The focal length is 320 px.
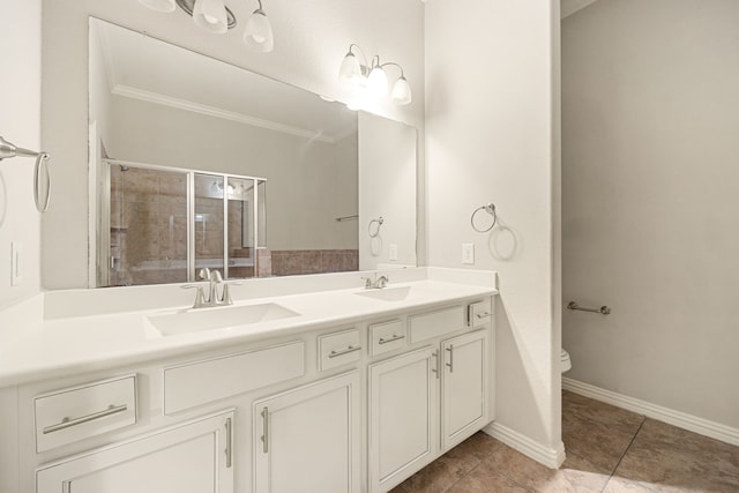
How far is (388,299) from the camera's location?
1.82 meters

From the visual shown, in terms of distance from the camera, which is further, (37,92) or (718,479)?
(718,479)

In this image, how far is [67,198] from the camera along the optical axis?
1.12 m

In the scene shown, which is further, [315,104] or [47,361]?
[315,104]

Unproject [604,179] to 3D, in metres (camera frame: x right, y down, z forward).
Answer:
(1.64, -0.47, 2.21)

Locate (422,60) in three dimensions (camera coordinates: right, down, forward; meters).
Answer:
(0.37, -1.30, 2.22)

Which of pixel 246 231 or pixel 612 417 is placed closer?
pixel 246 231

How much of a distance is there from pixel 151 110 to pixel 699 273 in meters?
2.95

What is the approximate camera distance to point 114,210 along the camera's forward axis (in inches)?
47.8

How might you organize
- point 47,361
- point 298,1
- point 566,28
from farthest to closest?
point 566,28
point 298,1
point 47,361

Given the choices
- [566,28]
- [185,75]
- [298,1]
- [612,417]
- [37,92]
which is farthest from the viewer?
[566,28]

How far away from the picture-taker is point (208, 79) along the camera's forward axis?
4.65 ft

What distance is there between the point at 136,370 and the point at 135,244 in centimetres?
66

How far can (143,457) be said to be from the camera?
31.1 inches

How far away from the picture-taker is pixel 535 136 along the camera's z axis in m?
1.65

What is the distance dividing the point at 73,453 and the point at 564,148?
3008 mm

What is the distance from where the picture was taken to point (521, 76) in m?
1.70

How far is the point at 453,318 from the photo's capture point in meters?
1.56

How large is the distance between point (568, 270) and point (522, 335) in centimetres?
102

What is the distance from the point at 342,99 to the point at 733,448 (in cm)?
285

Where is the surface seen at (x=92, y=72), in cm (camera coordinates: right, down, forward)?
(-101, -64, 116)

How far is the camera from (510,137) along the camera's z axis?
1747 mm

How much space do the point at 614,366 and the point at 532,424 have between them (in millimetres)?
988
